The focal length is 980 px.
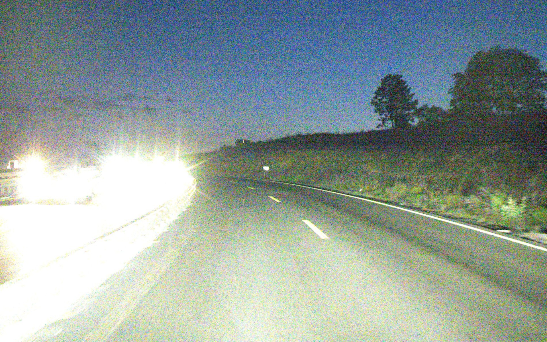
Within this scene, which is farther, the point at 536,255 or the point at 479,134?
the point at 479,134

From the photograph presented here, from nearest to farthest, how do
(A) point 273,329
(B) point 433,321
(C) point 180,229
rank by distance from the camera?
(A) point 273,329 → (B) point 433,321 → (C) point 180,229

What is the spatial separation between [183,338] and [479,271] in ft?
22.7

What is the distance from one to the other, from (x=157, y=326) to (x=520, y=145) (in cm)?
4756

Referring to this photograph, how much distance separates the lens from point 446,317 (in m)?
9.94

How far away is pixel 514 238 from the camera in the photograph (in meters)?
21.7

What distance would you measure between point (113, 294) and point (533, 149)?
44.3 m

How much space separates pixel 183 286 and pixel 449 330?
423cm

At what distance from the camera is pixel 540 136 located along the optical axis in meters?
54.9

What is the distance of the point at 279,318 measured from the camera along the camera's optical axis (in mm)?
9613

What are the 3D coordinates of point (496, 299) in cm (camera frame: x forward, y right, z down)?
(1133, 261, 152)

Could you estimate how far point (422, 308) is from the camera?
10.5 metres

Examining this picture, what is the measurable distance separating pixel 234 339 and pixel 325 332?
89 cm

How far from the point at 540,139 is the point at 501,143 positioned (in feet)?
22.5

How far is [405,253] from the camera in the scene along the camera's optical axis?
1709 centimetres

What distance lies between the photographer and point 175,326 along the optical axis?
9168 millimetres

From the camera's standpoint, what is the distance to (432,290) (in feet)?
39.8

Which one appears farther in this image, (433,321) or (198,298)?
(198,298)

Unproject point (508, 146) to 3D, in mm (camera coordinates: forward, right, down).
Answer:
(58214, 14114, -1264)

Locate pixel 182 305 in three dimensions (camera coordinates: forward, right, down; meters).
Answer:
(10.50, -0.96, 1.47)

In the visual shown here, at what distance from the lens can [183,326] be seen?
30.1 ft

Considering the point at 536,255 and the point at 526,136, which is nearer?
the point at 536,255

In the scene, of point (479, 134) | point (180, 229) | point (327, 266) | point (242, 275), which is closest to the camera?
point (242, 275)
